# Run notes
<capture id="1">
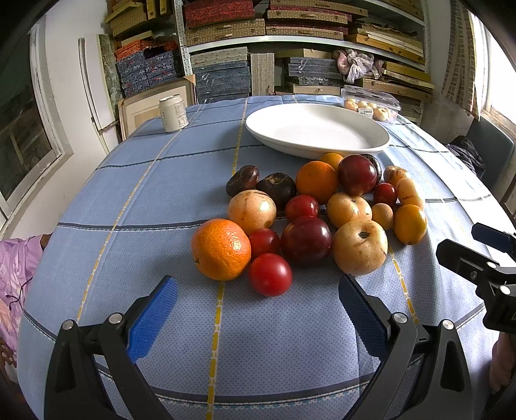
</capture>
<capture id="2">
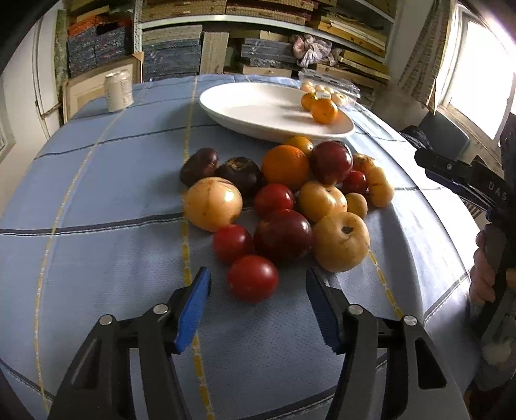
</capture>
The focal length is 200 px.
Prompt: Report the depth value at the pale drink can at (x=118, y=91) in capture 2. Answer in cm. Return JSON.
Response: {"answer_cm": 26.5}

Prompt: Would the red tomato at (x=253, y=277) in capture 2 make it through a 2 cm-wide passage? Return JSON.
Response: {"answer": false}

